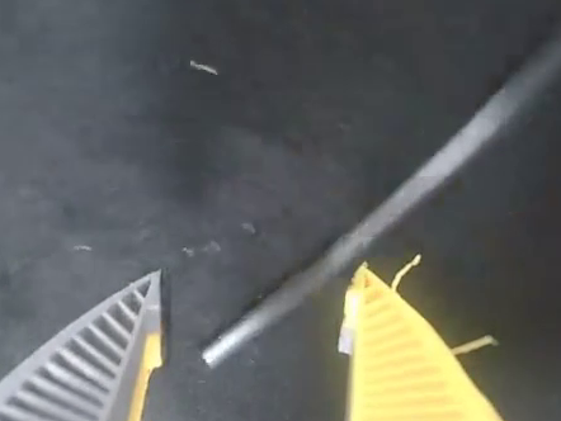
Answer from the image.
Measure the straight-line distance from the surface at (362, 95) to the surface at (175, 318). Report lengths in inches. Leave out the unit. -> 2.8
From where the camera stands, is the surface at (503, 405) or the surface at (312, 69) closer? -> surface at (312, 69)
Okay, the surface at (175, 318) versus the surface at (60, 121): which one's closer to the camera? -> surface at (60, 121)
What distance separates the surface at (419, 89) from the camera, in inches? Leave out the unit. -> 5.1
